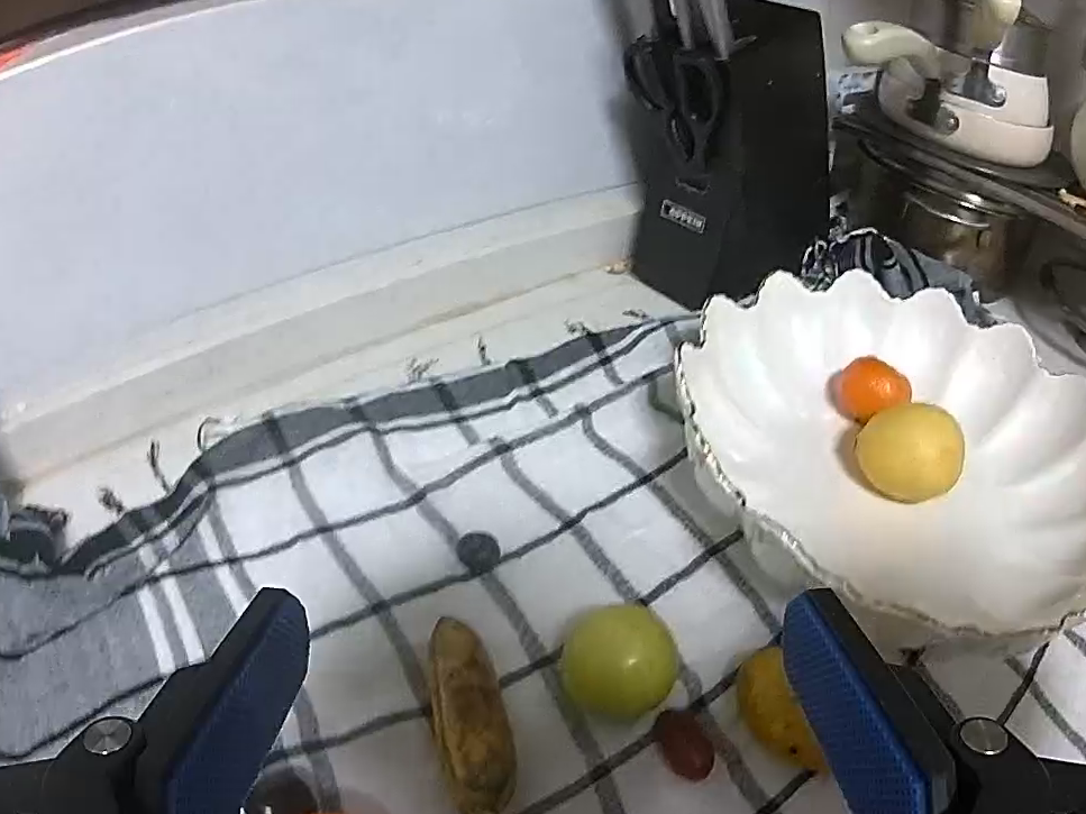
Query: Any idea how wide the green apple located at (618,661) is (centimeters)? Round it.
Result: Maybe 5cm.
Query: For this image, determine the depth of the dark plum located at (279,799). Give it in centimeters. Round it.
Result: 22cm from the camera.
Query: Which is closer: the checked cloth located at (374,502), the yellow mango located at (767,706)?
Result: The yellow mango is closer to the camera.
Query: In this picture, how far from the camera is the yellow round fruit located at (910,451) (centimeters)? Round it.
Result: Around 33cm.
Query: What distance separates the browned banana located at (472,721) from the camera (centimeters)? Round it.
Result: That's 25cm.
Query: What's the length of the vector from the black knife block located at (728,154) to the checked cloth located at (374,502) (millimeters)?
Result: Straight line: 322mm.
